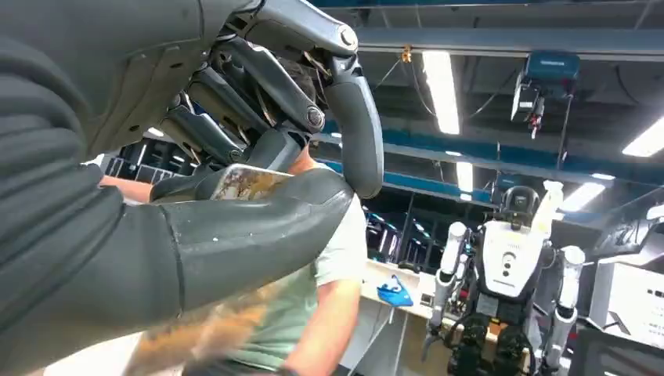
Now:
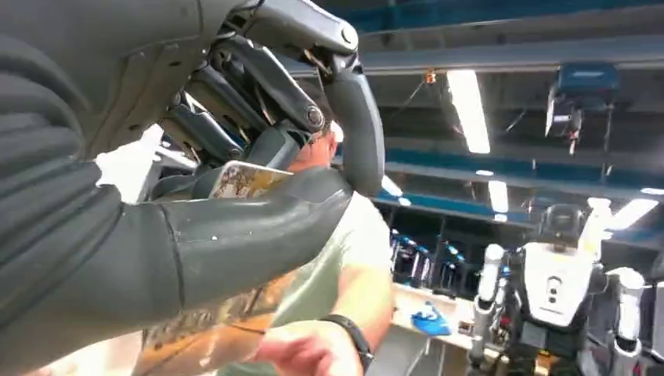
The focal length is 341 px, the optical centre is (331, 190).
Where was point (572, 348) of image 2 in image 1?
[520, 316]
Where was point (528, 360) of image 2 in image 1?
[481, 327]
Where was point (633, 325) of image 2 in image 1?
[572, 295]
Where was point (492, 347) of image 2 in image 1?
[450, 316]
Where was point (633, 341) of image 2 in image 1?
[570, 310]
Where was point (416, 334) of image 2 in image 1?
[382, 304]
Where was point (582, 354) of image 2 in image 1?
[527, 321]
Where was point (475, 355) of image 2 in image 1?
[434, 323]
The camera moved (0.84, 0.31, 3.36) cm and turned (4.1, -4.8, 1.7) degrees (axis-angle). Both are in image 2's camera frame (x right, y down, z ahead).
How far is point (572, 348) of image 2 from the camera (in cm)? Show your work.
Same point in image 1: (520, 316)
Lens distortion: small
Corrected for the turn = (520, 316) rotated by (-4.1, 4.8, -1.7) degrees = (570, 346)
Shift in x = 570 − 572 = -2 px, too small to triangulate
Depth by eye ≈ 169.7 cm
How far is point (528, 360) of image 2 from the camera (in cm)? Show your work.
Same point in image 1: (481, 327)
Lens distortion: small
Corrected for the turn = (481, 327) rotated by (-4.1, 4.8, -1.7) degrees = (527, 358)
Shift in y = 358 − 360 = -2 px, too small to triangulate
Depth by eye ≈ 178.0 cm
